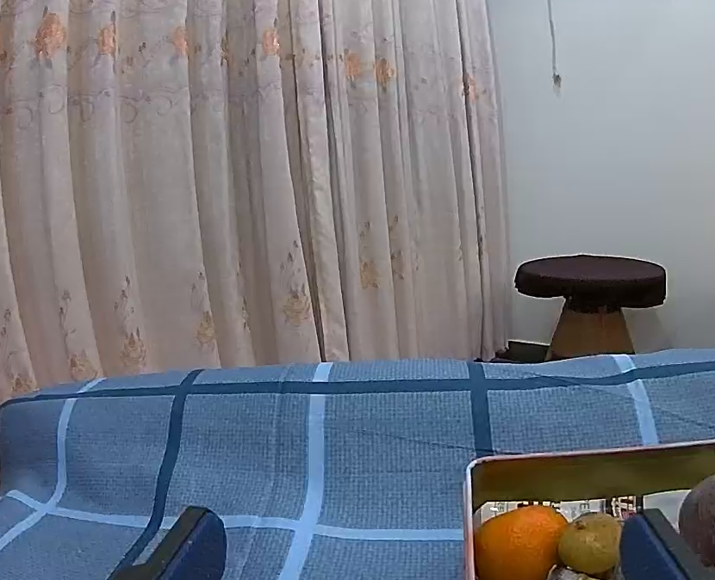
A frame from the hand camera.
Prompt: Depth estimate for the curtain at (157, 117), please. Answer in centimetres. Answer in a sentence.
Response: The depth is 115.1 centimetres.

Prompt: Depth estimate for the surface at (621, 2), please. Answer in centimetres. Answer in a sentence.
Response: The depth is 199.9 centimetres.

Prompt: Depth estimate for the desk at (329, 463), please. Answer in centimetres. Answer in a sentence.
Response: The depth is 31.8 centimetres.

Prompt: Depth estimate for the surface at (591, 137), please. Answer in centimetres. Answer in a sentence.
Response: The depth is 226.1 centimetres.

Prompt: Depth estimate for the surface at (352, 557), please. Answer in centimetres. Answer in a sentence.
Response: The depth is 25.2 centimetres.

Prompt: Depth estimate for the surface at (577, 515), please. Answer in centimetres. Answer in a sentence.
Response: The depth is 24.8 centimetres.

